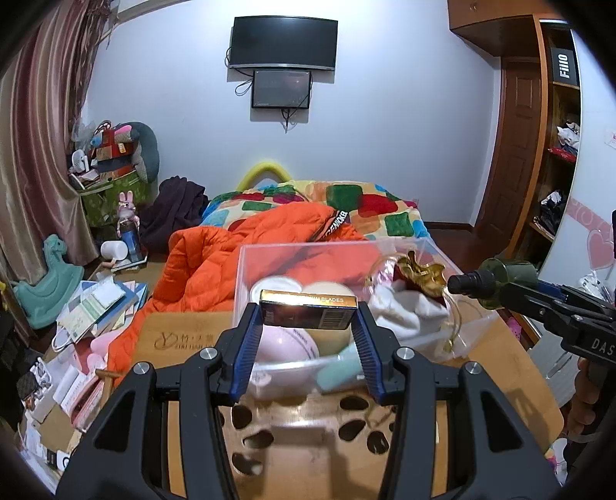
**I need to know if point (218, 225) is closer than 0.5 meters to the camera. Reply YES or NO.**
NO

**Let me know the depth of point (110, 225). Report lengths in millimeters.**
approximately 1215 millimeters

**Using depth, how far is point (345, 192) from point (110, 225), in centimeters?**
approximately 155.3 centimeters

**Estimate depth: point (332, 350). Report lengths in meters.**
approximately 0.200 meters

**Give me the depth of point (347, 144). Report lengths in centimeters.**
approximately 168.2 centimeters

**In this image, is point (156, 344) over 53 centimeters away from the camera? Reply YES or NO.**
NO

